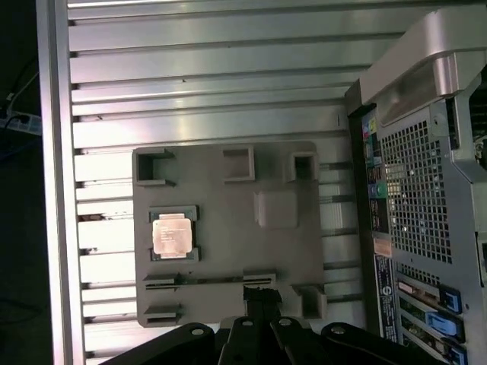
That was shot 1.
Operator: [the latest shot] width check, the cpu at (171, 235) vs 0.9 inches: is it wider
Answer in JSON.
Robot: {"result": true}
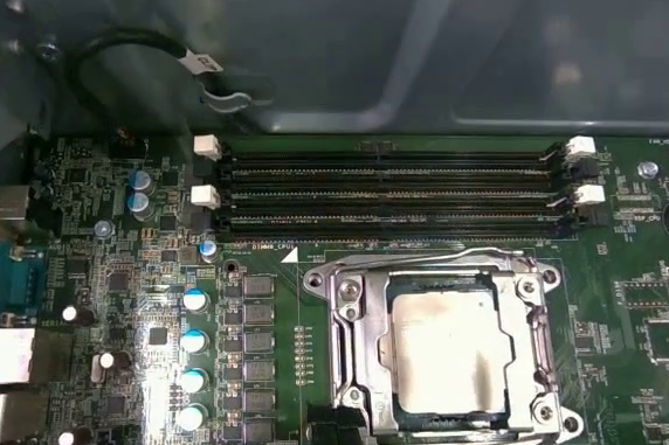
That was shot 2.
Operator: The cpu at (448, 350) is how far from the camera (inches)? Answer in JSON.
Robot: {"result_in": 7}
